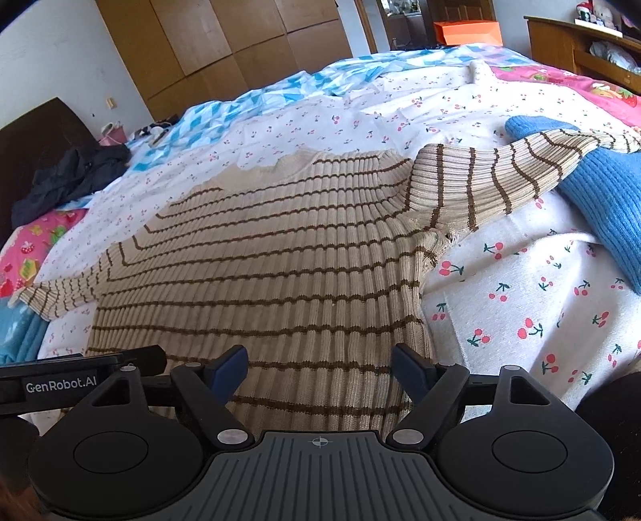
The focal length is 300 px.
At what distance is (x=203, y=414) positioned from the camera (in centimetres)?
6.3

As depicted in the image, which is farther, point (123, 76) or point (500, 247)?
point (123, 76)

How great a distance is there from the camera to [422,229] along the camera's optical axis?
0.212 meters

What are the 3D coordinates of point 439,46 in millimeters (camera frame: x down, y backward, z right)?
(-958, -896, 491)

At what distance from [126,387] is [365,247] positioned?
0.639 feet

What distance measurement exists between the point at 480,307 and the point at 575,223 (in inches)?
5.55

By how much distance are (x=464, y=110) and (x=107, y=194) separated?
0.881 m

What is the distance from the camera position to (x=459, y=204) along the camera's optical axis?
8.11 inches

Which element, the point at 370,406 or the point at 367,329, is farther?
the point at 367,329

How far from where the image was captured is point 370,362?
0.546 ft

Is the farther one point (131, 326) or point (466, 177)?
point (131, 326)

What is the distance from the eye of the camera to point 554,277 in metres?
0.149

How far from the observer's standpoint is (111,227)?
477mm

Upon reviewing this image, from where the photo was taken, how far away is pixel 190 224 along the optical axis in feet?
1.138

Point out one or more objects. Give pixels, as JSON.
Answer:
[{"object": "blue knit garment", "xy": [601, 200]}]

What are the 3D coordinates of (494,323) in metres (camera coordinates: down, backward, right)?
(0.026, -0.146, 0.097)

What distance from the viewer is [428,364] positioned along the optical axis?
0.344 ft

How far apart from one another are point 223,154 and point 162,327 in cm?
36.5
